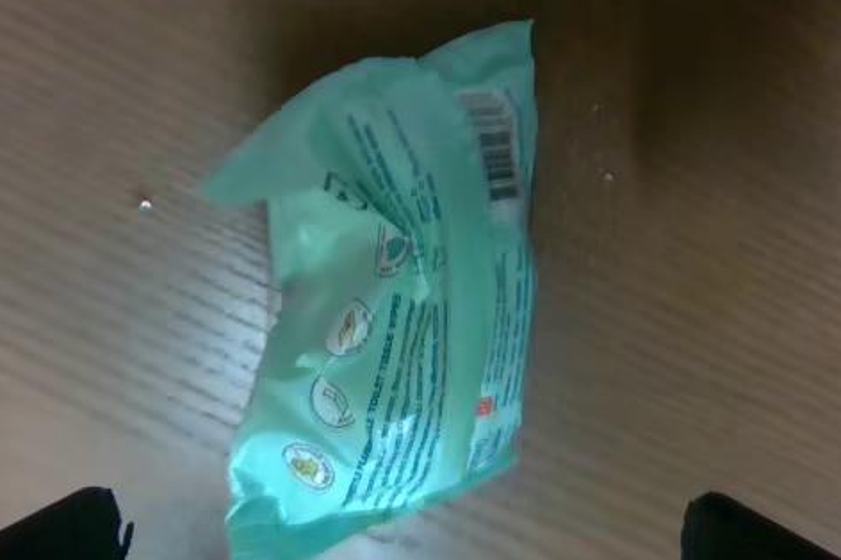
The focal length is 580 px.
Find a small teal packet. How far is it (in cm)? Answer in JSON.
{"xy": [385, 164], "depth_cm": 11.0}
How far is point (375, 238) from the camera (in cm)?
11.4
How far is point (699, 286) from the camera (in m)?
0.161
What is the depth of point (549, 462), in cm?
17.9
